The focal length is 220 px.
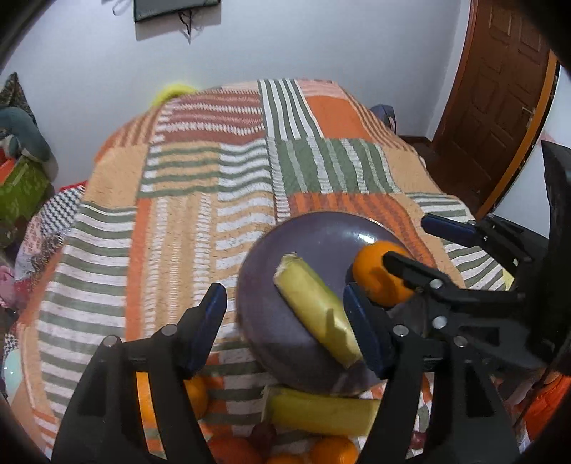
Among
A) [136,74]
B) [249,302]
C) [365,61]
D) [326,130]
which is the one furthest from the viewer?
[365,61]

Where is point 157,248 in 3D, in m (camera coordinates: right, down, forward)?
(-0.150, 0.021, 0.226)

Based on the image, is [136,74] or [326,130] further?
[136,74]

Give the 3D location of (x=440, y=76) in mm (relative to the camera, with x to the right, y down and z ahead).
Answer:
(1331, -1326, 1166)

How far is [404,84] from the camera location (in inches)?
47.11

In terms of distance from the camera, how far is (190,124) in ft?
1.031

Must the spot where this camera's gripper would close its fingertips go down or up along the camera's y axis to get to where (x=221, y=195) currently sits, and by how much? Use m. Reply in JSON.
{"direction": "up", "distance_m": 0.080}

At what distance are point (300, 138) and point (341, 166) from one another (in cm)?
9.0

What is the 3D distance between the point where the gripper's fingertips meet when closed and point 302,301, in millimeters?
51

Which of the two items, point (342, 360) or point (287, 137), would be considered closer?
point (342, 360)

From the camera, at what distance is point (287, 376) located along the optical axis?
0.152 metres

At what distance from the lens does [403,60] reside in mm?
1027

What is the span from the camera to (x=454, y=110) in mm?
1279

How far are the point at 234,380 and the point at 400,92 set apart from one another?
184.7cm

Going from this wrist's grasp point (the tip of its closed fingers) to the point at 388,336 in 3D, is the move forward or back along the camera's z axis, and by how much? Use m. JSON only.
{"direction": "back", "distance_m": 0.060}

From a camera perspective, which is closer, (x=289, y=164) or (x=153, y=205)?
(x=153, y=205)

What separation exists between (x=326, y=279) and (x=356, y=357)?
3.32 inches

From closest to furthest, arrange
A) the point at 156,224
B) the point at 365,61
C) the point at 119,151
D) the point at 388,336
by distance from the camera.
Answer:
the point at 388,336 < the point at 156,224 < the point at 119,151 < the point at 365,61

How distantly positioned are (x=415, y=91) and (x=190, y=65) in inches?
63.36

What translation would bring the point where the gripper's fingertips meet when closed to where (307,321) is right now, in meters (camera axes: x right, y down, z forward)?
(0.018, 0.041, 0.040)

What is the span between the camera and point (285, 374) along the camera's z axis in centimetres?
15.3

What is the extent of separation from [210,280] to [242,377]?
10.0 cm

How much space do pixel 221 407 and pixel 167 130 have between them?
0.384 metres

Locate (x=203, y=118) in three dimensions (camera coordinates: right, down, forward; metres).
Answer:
(-0.145, -0.198, 0.332)

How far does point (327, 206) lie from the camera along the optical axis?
0.283 metres

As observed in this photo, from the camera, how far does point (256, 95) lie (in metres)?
0.406

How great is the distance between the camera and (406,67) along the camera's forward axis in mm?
1076
